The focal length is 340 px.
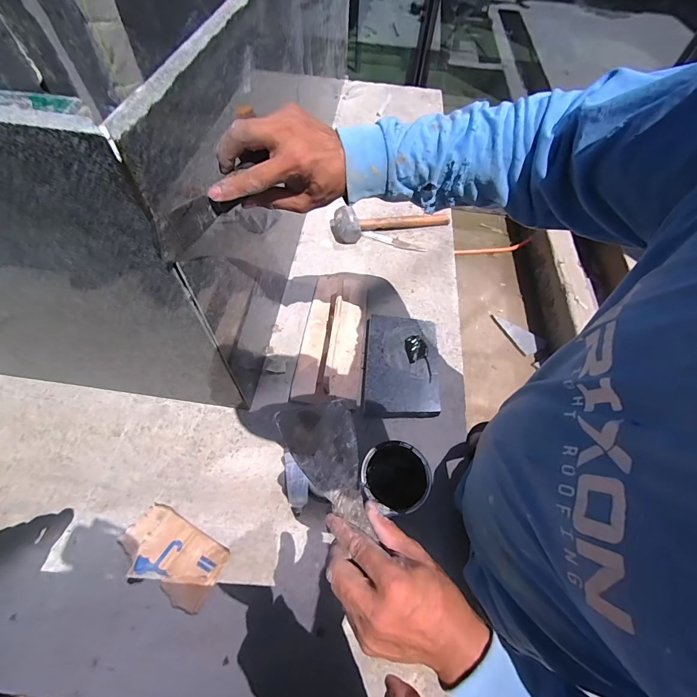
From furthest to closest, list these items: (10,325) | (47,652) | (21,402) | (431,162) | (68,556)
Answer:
(10,325)
(21,402)
(68,556)
(47,652)
(431,162)

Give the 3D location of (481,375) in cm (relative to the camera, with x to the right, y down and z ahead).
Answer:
(62.5, 12.5, 159.7)

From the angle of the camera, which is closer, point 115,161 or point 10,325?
point 115,161

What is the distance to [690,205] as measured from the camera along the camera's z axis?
0.724 feet

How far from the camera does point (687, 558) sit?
165 millimetres

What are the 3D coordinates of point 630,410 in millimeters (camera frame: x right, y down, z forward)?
(175, 39, 212)

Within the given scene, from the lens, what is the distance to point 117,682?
453 millimetres

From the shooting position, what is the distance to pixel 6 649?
46.8 cm

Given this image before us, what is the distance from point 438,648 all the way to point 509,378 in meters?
1.508

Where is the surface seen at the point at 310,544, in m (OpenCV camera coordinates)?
(-0.061, 0.313, 0.543)

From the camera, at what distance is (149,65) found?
1463 mm

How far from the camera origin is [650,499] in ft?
0.618

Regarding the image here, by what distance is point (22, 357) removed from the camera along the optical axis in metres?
0.704

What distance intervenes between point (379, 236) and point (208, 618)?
89.4 centimetres

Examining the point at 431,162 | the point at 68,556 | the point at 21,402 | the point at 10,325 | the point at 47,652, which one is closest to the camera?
the point at 431,162

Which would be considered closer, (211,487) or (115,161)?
(115,161)

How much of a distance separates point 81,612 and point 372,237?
949 mm

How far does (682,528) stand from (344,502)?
231 mm

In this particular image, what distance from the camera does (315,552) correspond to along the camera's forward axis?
1.769ft

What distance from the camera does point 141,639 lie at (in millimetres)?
482

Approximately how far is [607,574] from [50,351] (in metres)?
0.937

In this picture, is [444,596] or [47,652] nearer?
[444,596]
